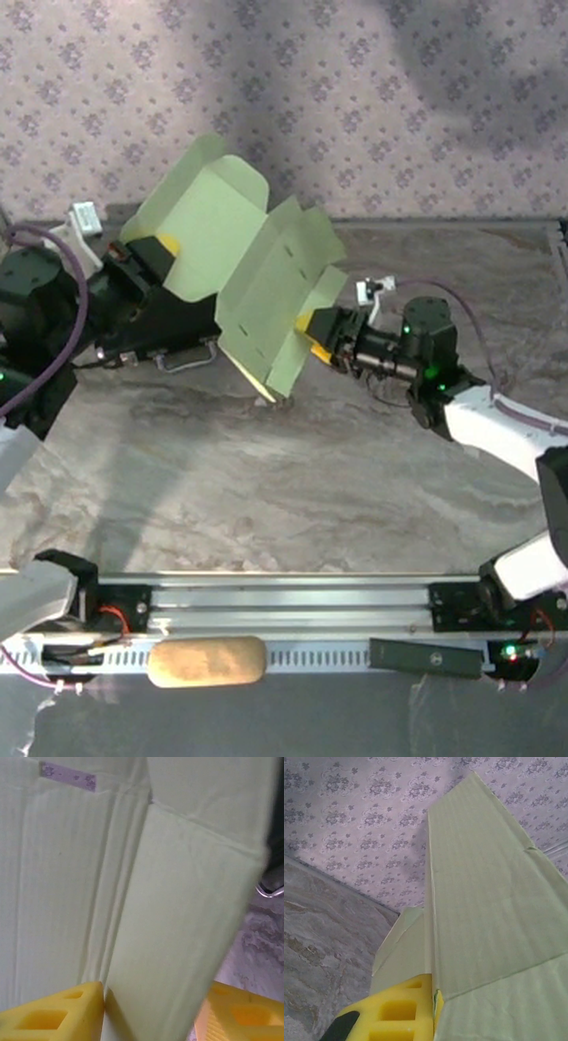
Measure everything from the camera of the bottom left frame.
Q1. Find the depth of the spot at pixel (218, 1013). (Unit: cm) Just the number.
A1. 6.7

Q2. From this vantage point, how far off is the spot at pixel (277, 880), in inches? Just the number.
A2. 14.0

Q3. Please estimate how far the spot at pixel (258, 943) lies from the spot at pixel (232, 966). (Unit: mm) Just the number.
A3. 77

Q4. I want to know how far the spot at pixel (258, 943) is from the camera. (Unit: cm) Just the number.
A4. 37.9

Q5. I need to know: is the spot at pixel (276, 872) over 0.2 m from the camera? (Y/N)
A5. Y

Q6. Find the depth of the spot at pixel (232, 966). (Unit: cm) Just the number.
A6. 43.5

